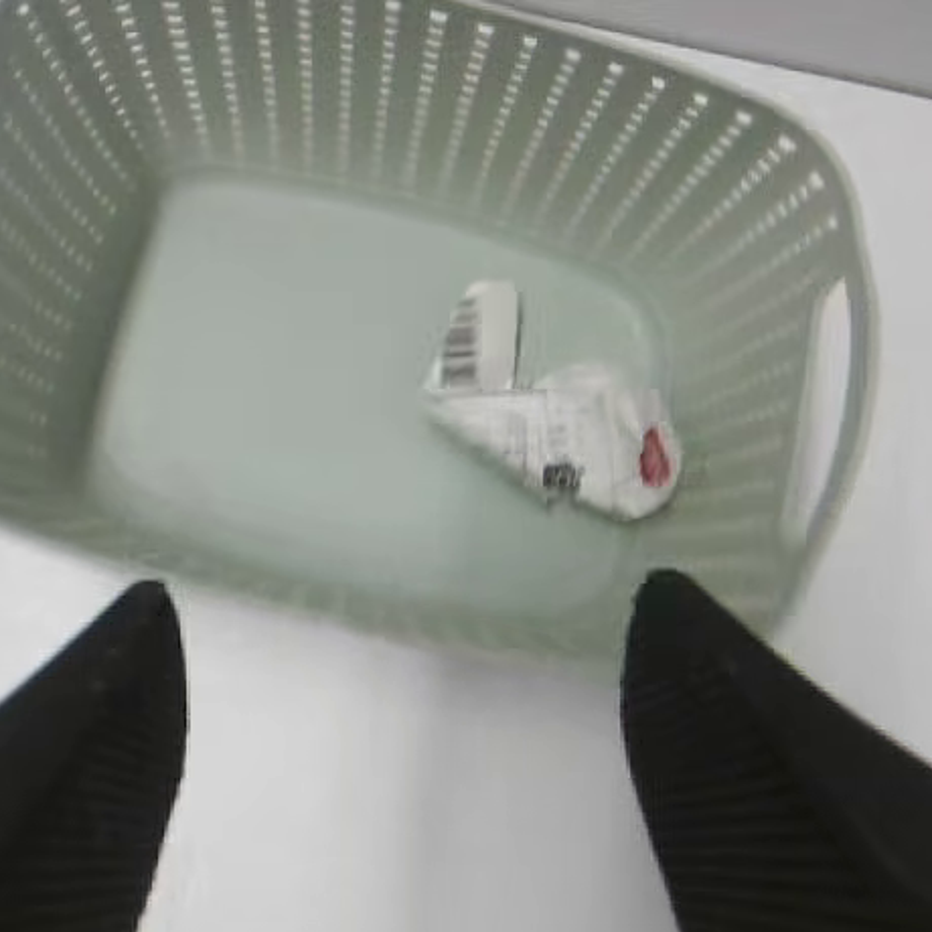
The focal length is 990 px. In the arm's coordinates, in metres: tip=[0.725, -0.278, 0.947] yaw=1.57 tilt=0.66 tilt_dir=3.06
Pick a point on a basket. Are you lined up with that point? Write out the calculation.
Basket: pixel (229, 211)
Where the gripper would land if lowered straight down: (366, 670)
Error right in the picture ≈ -0.042 m
Error up in the picture ≈ 0.136 m
Picture right, in the arm's axes = (cos(yaw), sin(yaw)) = (cos(1.57), sin(1.57)) = (0.001, 1.000)
Picture up, in the arm's axes = (-sin(yaw), cos(yaw)) = (-1.000, 0.001)
Move = error right * picture right + error up * picture up = -0.042 * (0.001, 1.000) + 0.136 * (-1.000, 0.001) = (-0.136, -0.042) m
Target = tip + move = (0.725, -0.278) + (-0.136, -0.042) = (0.589, -0.320) m
Length of the move = sqrt((-0.136)^2 + (-0.042)^2) = 0.142 m
Lined up (within 0.02 m)? 0.142 >= 0.02, so no
